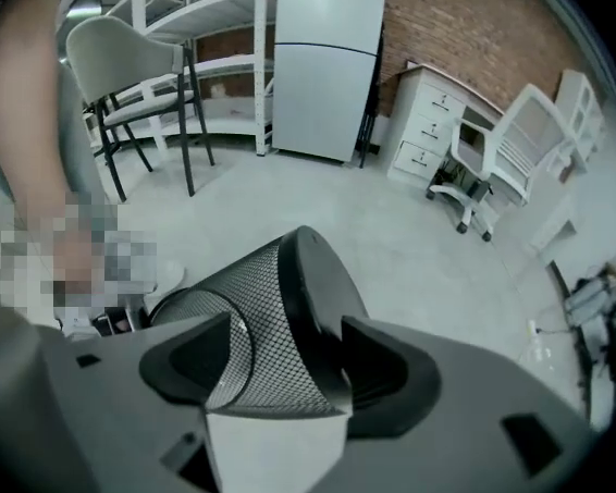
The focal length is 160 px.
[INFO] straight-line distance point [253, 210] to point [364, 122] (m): 0.871
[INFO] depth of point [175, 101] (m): 0.358
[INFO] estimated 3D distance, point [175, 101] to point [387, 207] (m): 1.021
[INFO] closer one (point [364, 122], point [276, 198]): point [276, 198]
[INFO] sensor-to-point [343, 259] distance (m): 0.538
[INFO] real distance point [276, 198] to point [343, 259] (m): 0.383
